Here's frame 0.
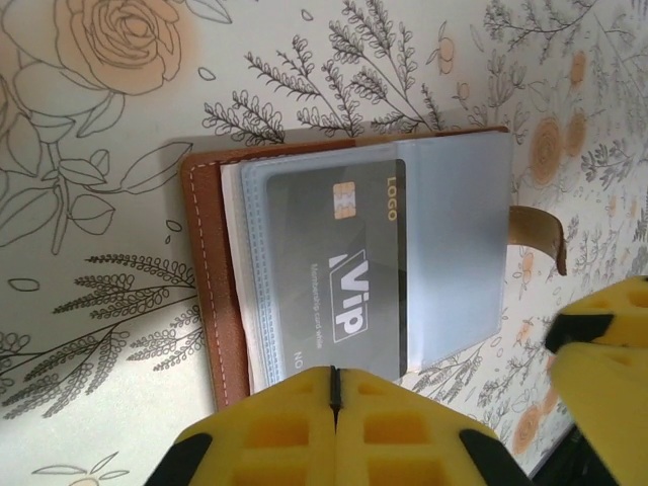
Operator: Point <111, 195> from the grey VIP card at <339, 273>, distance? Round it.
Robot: 0.07 metres
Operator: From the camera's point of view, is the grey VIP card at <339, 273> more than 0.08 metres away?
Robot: yes
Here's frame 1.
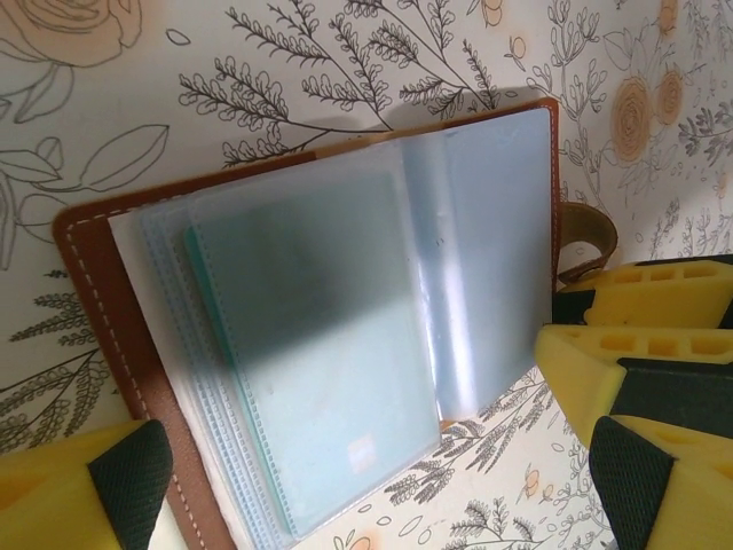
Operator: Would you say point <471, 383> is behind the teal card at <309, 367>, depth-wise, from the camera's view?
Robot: yes
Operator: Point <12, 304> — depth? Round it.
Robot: 0.08 metres
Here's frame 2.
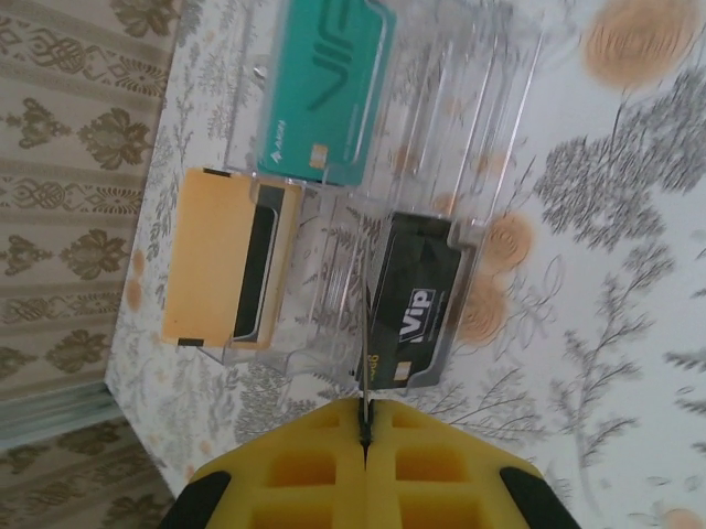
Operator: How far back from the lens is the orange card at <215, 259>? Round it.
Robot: 0.21 metres
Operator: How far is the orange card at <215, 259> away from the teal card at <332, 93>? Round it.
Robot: 0.10 metres
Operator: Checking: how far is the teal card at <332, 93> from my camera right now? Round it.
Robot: 0.20 metres
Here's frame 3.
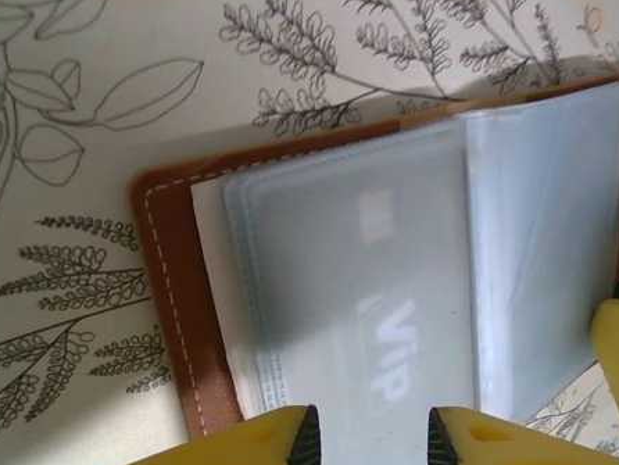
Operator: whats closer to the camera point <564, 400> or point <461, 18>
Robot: point <461, 18>
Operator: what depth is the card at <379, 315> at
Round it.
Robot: 0.12 metres
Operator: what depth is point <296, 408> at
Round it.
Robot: 0.09 metres
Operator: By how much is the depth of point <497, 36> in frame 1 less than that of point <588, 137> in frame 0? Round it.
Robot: 0.11 metres
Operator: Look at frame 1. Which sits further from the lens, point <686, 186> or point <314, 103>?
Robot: point <686, 186>
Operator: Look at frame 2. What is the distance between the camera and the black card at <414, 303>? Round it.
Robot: 0.22 metres
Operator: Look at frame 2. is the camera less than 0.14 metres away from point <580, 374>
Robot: no
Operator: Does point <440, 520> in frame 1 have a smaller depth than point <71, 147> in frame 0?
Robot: no
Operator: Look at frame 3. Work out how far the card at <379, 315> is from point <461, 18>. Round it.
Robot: 0.07 metres
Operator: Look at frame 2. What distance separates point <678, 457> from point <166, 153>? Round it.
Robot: 0.47 metres
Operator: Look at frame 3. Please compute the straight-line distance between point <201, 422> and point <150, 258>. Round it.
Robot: 0.04 metres
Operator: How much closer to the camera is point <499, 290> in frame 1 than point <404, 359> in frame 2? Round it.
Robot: 0.08 metres
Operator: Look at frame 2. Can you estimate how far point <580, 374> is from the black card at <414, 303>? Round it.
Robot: 0.09 metres
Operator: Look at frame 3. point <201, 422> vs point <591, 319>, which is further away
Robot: point <591, 319>
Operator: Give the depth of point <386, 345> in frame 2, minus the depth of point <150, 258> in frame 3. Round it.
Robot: 0.12 metres
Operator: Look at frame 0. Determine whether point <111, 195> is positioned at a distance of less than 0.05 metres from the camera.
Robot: no
